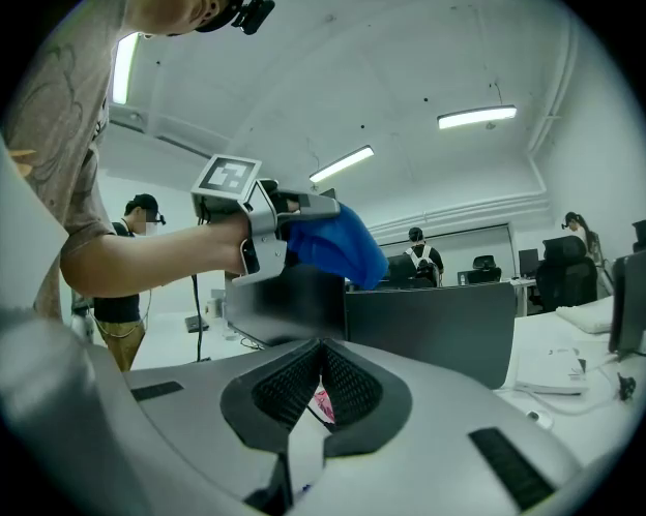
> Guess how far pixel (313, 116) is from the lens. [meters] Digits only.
1.904
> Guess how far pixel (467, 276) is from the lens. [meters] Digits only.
2.149
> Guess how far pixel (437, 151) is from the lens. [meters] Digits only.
2.234
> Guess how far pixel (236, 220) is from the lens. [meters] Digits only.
0.168
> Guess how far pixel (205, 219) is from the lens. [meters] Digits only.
0.169
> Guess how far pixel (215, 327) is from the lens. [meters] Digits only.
0.922
